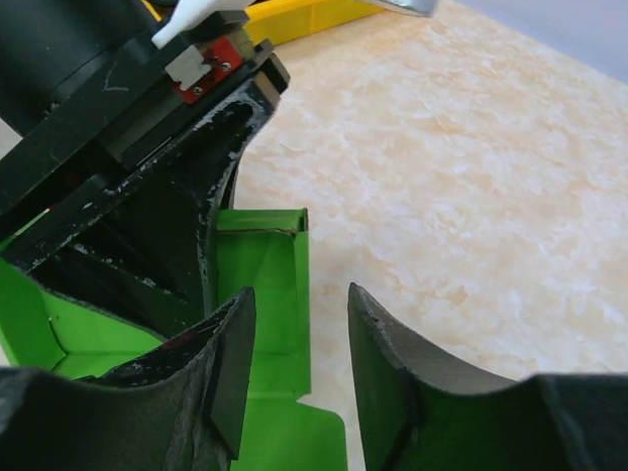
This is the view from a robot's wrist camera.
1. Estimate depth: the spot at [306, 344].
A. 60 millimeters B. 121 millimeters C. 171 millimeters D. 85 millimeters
C.
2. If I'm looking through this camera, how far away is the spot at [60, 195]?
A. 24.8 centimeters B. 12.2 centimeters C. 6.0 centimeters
B.
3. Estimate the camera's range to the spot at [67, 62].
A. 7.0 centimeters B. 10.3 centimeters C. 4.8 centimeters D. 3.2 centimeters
B.
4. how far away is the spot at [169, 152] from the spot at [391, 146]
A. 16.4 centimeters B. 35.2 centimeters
B.
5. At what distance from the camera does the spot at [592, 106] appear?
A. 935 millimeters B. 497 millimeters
B.
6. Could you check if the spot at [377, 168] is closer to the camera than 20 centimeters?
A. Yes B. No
B.
